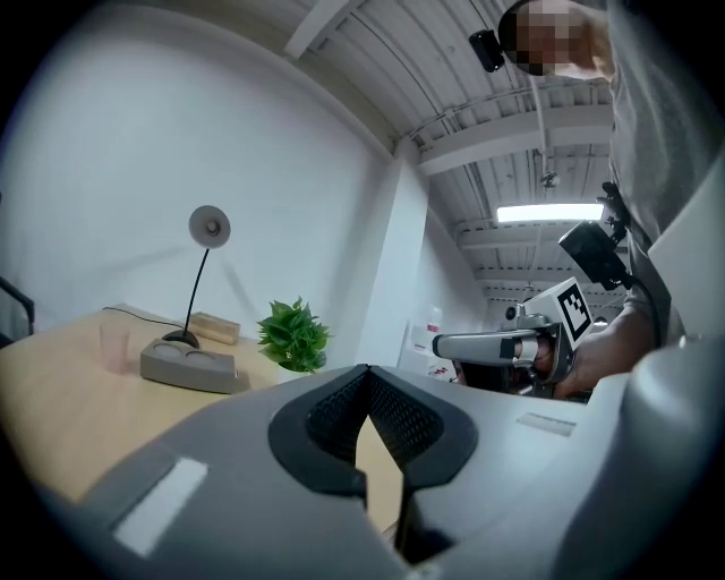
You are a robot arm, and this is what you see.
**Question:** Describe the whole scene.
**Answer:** A gripper with black fingers points toward a light wooden table against a white wall, with a desk lamp, a grey holder, a pinkish see-through cup and a leafy green plant on it. On the right, a person in a grey shirt holds another device with a black and white square marker on it. The ceiling above has exposed beams and a bright light.

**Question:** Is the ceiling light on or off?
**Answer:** The ceiling light is on.

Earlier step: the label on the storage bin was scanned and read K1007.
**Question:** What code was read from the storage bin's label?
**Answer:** K1007

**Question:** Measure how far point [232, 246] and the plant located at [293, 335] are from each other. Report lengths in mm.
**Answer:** Approx. 680 mm

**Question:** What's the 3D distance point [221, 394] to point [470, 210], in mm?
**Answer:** Approx. 3103 mm

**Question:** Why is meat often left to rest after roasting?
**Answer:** Resting lets the juices settle so the meat stays moist when it is cut.

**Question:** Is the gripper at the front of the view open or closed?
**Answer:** The gripper looks closed, with its finger tips meeting.

